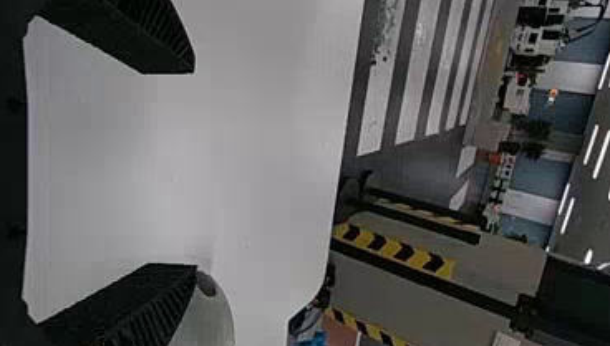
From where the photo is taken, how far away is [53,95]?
0.229 metres

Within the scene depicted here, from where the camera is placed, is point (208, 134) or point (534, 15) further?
point (534, 15)

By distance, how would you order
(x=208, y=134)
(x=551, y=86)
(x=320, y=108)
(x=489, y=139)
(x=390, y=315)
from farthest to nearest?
(x=551, y=86) → (x=489, y=139) → (x=390, y=315) → (x=320, y=108) → (x=208, y=134)

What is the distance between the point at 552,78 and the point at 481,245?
39.634 feet

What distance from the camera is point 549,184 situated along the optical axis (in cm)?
1189.0

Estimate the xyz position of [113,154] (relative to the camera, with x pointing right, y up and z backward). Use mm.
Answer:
(-139, 13, -270)

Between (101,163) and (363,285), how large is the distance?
2381 mm

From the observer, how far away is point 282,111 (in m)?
0.424

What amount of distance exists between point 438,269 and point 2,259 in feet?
7.444

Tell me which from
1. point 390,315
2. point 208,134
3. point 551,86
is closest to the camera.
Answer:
point 208,134

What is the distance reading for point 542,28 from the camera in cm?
728.0

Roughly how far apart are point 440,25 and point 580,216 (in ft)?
26.938

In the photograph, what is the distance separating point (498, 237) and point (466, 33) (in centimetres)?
286.4

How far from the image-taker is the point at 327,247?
62.3cm

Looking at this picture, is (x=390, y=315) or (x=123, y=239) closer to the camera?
(x=123, y=239)

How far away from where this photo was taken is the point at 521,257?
231.9 centimetres

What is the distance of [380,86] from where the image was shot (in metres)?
2.524

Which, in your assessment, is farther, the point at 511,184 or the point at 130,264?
the point at 511,184

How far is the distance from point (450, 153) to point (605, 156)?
546.3 centimetres

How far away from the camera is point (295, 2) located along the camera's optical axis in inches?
15.55

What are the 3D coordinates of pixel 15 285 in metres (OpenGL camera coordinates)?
(-0.082, -0.032, -0.108)

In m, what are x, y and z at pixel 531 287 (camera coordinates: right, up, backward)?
(1.307, -0.662, -1.991)

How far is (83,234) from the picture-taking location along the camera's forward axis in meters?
0.268
